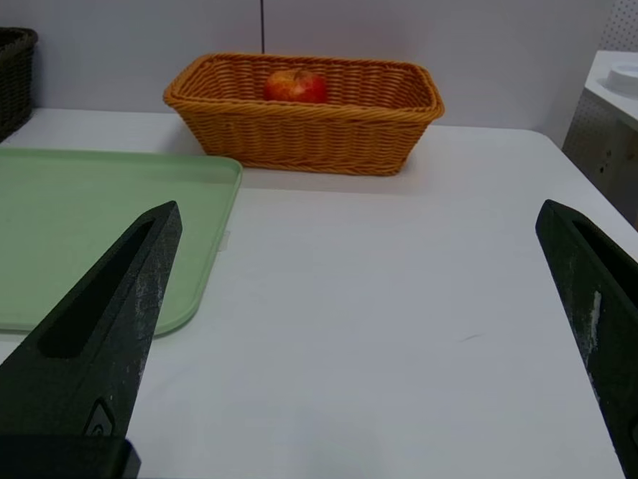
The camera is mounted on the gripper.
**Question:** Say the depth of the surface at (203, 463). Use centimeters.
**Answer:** around 25 centimeters

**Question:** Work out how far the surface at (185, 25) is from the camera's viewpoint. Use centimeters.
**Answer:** around 60 centimeters

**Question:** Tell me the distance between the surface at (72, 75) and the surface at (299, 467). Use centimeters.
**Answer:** around 62 centimeters

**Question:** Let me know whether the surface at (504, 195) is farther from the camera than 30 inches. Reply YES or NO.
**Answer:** NO

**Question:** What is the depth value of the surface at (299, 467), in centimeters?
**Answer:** around 25 centimeters

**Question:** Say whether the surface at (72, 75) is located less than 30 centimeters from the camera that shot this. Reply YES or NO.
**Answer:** NO

